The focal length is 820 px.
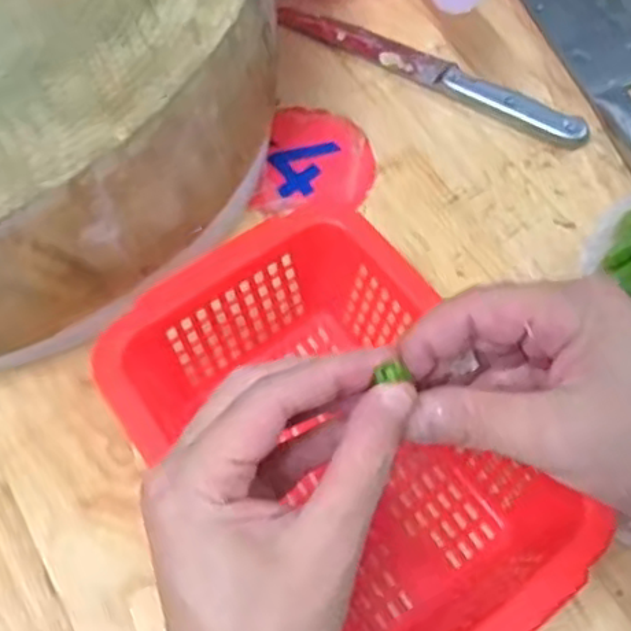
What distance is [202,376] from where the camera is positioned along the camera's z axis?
1.528 feet

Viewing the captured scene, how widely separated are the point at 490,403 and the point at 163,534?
0.124 meters

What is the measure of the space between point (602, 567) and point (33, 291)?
32.2cm

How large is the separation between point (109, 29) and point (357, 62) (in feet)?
0.764

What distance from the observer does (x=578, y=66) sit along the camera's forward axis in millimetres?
573

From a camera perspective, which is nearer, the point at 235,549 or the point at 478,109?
the point at 235,549

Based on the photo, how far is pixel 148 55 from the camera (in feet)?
1.265

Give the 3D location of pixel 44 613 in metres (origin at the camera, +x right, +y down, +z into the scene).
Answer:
(-0.135, 0.149, 0.427)

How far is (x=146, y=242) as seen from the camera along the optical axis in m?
0.436

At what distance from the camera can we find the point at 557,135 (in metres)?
0.542

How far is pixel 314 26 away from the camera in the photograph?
596 mm

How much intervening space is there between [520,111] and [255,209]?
7.56 inches

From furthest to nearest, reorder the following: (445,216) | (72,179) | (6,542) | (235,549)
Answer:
(445,216)
(6,542)
(72,179)
(235,549)

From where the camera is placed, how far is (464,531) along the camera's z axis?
1.435ft

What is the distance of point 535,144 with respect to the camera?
549 mm

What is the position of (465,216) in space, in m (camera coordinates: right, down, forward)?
(0.098, -0.065, 0.528)

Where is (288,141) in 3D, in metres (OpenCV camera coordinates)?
(-0.018, -0.118, 0.556)

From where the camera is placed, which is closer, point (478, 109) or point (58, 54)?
point (58, 54)

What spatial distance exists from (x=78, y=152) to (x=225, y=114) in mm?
97

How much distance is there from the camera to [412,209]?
1.744ft

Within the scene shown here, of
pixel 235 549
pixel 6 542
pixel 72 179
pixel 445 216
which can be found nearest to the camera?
pixel 235 549

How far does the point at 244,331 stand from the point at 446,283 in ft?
0.432

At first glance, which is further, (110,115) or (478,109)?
(478,109)
